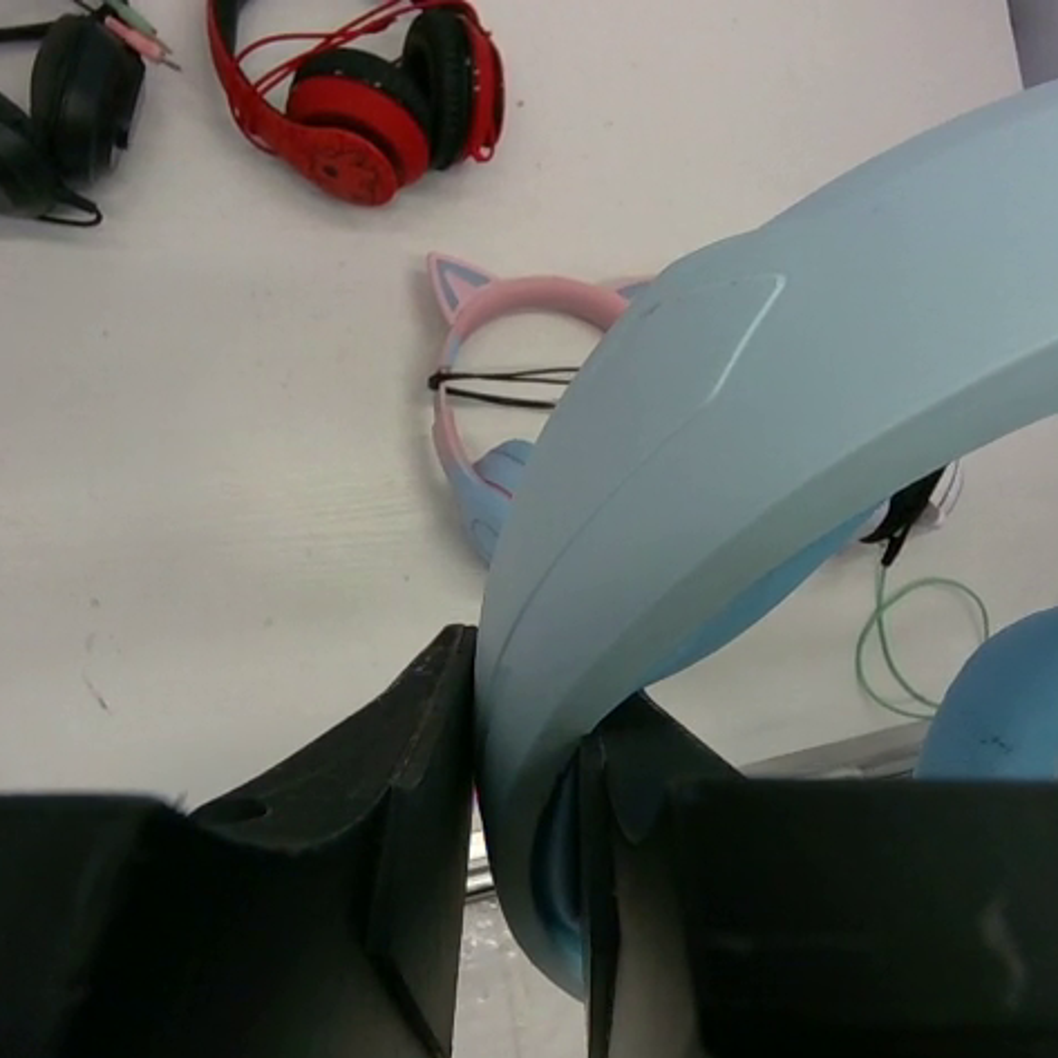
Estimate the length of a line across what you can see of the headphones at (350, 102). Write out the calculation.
Real size ≈ 16.0 cm
Edge pixels: (229, 102), (502, 102)
Size in the image = 502 − 229 = 273 px
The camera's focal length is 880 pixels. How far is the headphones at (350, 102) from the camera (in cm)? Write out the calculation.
Distance from the camera = focal length × real size / size in the image = 880 × 16.0 / 273 = 51.6 cm
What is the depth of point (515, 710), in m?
0.102
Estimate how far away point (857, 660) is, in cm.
67.3
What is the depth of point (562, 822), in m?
0.111
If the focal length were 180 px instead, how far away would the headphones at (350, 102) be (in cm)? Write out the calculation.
Distance from the camera = focal length × real size / size in the image = 180 × 16.0 / 273 = 10.5 cm
